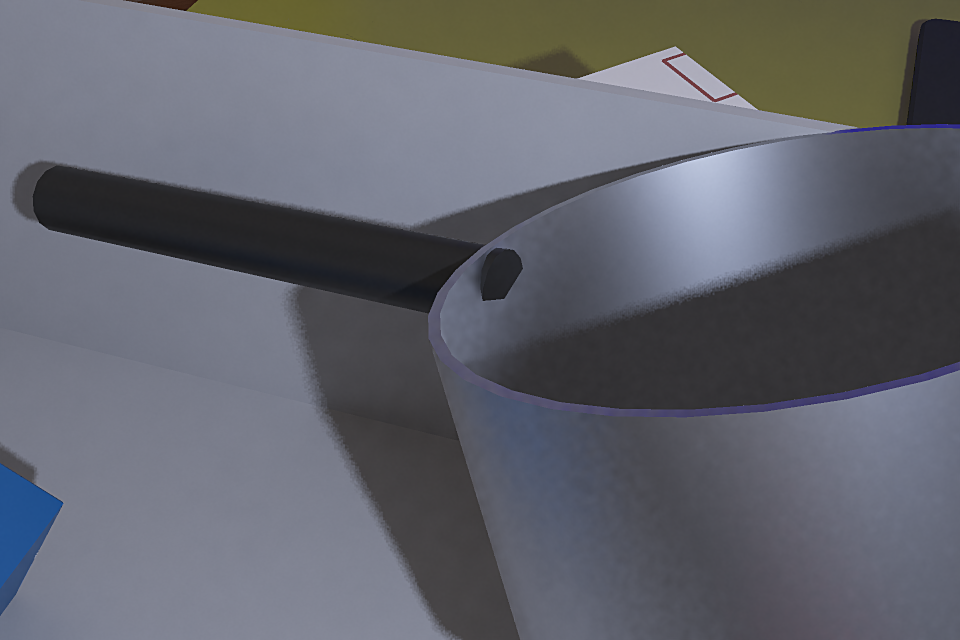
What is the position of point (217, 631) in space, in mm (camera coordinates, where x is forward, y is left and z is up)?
(483, 89, -106)

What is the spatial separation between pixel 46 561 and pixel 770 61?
45.3cm

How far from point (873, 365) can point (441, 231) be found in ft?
0.48

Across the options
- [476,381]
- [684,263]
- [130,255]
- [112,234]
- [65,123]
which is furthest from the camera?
[130,255]

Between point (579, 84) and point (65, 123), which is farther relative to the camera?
point (65, 123)

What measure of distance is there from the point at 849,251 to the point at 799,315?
2.5 centimetres

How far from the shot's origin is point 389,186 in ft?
1.56

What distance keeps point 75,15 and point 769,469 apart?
1.015ft

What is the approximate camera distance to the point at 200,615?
1.601ft

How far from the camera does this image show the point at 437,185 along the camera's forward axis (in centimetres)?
46.8

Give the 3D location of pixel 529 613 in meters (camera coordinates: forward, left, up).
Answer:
(0.332, -0.012, -0.068)

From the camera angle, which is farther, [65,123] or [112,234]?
[65,123]

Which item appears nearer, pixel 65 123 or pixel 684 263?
pixel 684 263

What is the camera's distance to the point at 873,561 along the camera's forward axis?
0.27m

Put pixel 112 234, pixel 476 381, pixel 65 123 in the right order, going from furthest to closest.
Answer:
pixel 65 123
pixel 112 234
pixel 476 381

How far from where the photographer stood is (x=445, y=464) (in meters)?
0.54

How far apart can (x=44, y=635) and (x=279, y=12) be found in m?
0.42

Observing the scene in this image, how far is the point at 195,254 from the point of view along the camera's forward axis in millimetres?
432

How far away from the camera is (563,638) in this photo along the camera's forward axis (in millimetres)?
320

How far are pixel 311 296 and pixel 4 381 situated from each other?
0.474ft

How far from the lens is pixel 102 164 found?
20.30 inches

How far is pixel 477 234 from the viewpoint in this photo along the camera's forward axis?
1.562 ft

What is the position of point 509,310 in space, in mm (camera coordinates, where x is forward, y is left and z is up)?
(390, -8, 3)
